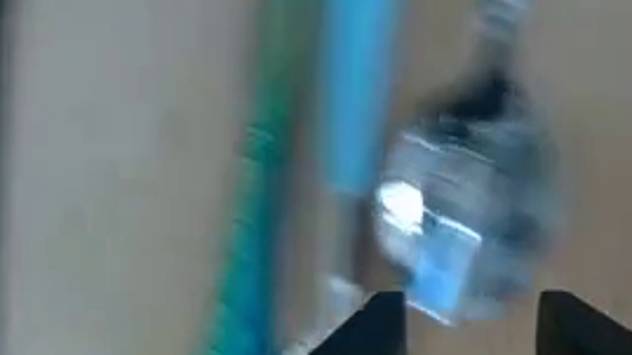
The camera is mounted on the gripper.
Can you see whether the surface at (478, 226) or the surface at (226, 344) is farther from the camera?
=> The surface at (226, 344).
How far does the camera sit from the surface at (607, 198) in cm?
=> 12.8 cm.
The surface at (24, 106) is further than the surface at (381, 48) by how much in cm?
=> 3.1 cm.
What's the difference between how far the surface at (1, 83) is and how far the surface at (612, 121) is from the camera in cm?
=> 4.7 cm.
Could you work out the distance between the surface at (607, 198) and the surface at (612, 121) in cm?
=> 1.4 cm.
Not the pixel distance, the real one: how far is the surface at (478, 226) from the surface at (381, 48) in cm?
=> 3.8 cm.
